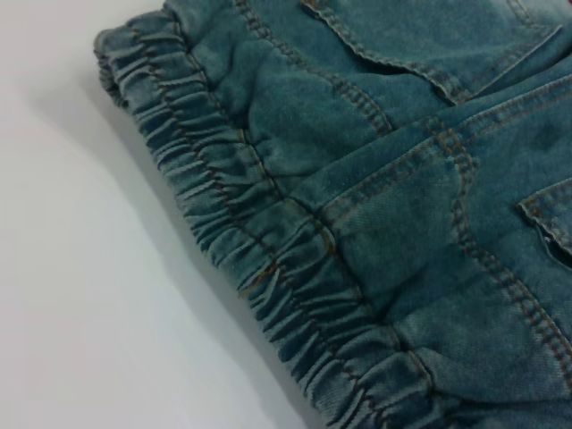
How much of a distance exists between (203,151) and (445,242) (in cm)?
11.3

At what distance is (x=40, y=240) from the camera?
0.718 feet

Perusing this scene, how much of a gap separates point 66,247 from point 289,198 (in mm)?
93

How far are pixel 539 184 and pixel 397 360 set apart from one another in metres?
0.121

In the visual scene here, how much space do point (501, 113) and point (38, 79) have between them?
0.224 m

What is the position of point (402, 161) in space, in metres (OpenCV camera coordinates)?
(0.055, -0.025, 0.243)

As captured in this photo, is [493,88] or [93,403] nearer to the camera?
[93,403]

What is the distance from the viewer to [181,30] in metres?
0.268

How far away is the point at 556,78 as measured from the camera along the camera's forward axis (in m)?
0.286

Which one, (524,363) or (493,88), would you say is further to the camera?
(493,88)

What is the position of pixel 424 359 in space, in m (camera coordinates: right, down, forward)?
(0.055, 0.055, 0.209)

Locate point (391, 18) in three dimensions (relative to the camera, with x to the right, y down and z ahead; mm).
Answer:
(65, -116, 319)

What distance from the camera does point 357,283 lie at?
8.74 inches

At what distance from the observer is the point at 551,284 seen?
234 millimetres

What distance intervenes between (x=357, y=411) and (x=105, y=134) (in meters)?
0.161

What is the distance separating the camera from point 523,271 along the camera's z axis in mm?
235

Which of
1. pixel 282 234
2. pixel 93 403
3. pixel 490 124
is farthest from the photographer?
pixel 490 124

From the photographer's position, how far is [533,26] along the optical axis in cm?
33.3

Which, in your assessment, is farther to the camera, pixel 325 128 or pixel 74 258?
pixel 325 128

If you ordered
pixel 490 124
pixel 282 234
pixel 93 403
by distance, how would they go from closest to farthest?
1. pixel 93 403
2. pixel 282 234
3. pixel 490 124

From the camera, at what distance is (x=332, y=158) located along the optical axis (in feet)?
0.805

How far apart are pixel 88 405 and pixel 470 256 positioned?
0.529 ft

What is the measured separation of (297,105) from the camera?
0.856ft
